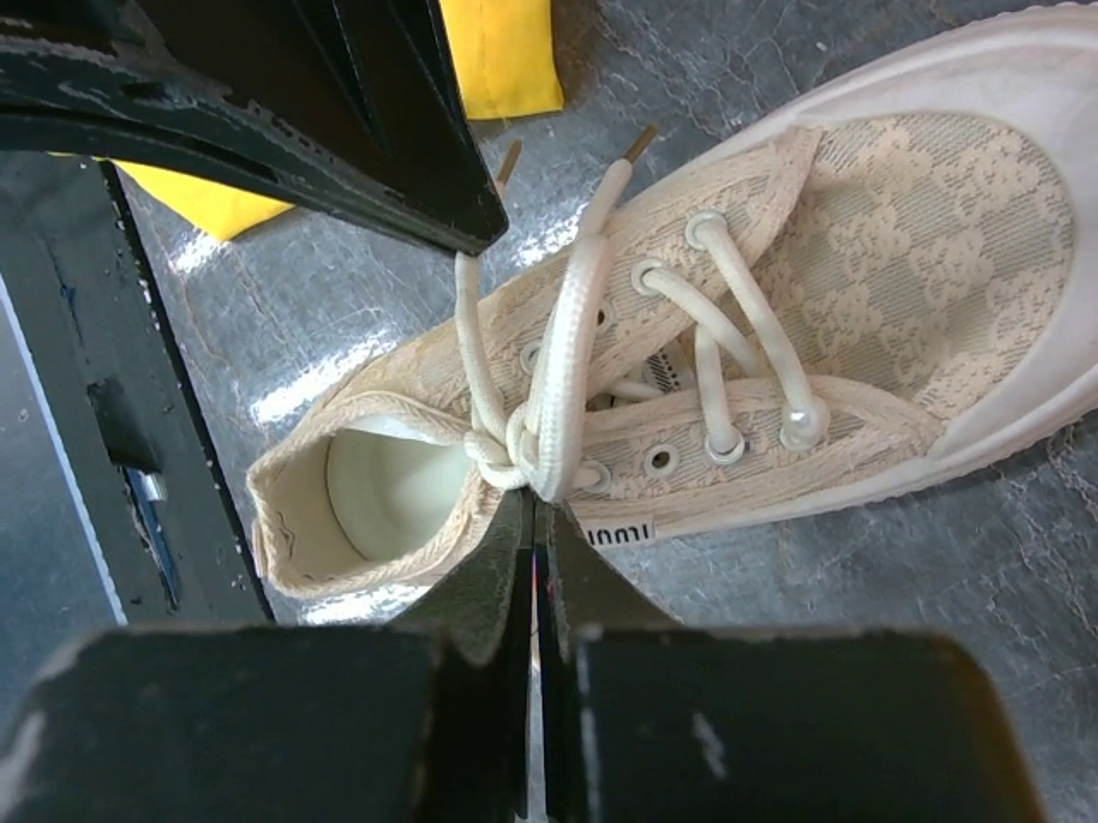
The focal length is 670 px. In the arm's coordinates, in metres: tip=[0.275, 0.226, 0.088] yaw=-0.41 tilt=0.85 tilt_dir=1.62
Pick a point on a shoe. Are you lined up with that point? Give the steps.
Shoe: pixel (910, 258)
Where the gripper would land if lowered straight down: (646, 448)
Error right in the image ≈ 0.071 m
Error up in the image ≈ 0.054 m
Image right, in the arm's axes = (cos(yaw), sin(yaw)) = (cos(-0.41), sin(-0.41)) = (0.917, -0.399)
Image up, in the arm's axes = (-sin(yaw), cos(yaw)) = (0.399, 0.917)
Move = error right × image right + error up × image up = 0.071 × (0.917, -0.399) + 0.054 × (0.399, 0.917) = (0.087, 0.021) m
Target = tip + move = (0.275, 0.226) + (0.087, 0.021) = (0.362, 0.247) m
Distance to move = √(0.087² + 0.021²) = 0.089 m
Lined up (within 0.02 m)? 0.089 ≥ 0.02, so no
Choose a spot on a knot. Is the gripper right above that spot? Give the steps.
Knot: pixel (506, 453)
Where the gripper would land if lowered straight down: (646, 448)
Error right in the image ≈ -0.003 m
Error up in the image ≈ 0.013 m
Image right, in the arm's axes = (cos(yaw), sin(yaw)) = (cos(-0.41), sin(-0.41)) = (0.917, -0.399)
Image up, in the arm's axes = (-sin(yaw), cos(yaw)) = (0.399, 0.917)
Move = error right × image right + error up × image up = -0.003 × (0.917, -0.399) + 0.013 × (0.399, 0.917) = (0.002, 0.013) m
Target = tip + move = (0.275, 0.226) + (0.002, 0.013) = (0.277, 0.239) m
Distance to move = √(0.002² + 0.013²) = 0.013 m
Lined up (within 0.02 m)? 0.013 < 0.02, so yes
